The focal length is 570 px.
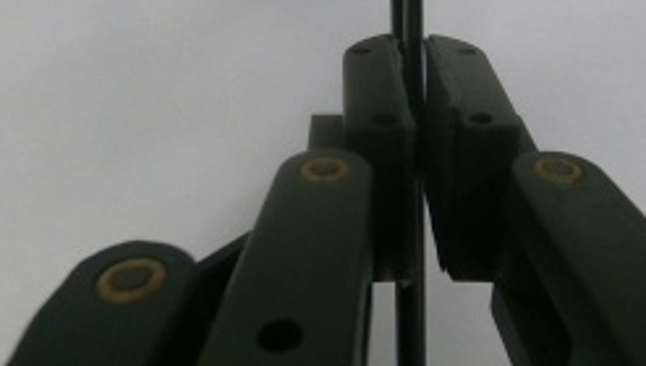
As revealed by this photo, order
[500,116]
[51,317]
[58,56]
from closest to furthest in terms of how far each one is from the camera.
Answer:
[51,317]
[500,116]
[58,56]

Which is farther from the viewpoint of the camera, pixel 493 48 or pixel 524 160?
pixel 493 48

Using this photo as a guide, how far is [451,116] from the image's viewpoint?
0.286 ft

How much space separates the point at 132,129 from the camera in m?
0.146

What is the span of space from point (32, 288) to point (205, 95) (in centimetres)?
6.3

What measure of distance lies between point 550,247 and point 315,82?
92 mm

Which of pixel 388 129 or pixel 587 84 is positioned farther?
pixel 587 84

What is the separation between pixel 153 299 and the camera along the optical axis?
64 mm

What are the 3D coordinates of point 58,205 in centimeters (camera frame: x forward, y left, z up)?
(14.7, 6.4, -0.5)

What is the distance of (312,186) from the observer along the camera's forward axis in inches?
3.02

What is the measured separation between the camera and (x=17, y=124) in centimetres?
14.5

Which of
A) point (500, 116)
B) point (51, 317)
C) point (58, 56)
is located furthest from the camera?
point (58, 56)

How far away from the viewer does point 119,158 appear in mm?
146

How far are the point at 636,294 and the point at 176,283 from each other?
0.161 feet

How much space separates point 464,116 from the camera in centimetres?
8.5

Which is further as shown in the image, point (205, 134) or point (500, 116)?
point (205, 134)

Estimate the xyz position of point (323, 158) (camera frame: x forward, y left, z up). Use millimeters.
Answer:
(83, 0, 4)

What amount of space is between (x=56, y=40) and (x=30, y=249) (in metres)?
0.052

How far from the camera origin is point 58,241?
147 mm

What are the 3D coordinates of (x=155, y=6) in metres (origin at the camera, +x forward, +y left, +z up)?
(0.144, 0.042, 0.045)

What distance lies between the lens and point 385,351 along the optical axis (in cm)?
15.1
